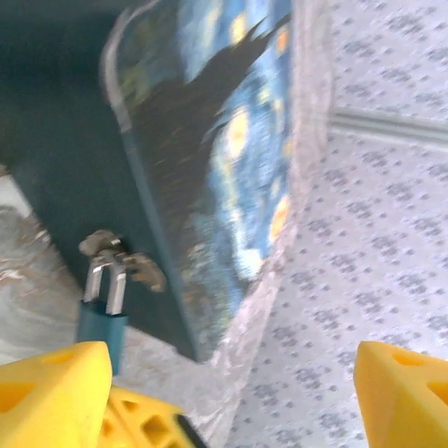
- How far ahead of the fingertips is the padlock @ 103,324, measured along the gripper's pointing direction? Use centimeters.
- 4.0 centimetres
- So is the padlock @ 103,324 left of the fingers, or right of them?
- left
